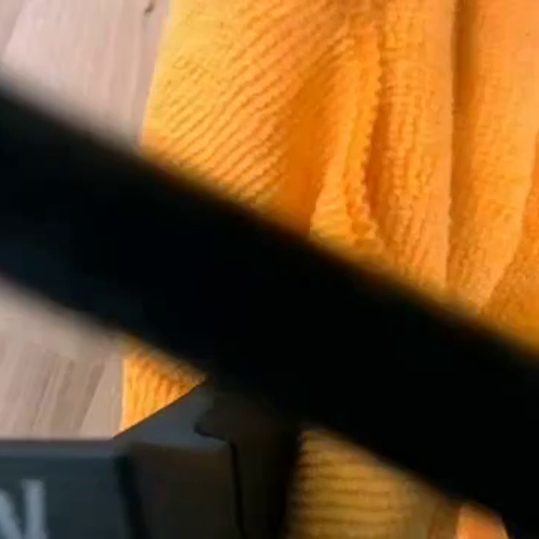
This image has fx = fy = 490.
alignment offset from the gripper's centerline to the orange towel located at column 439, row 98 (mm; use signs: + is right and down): (11, -54)
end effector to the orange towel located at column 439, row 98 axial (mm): 14
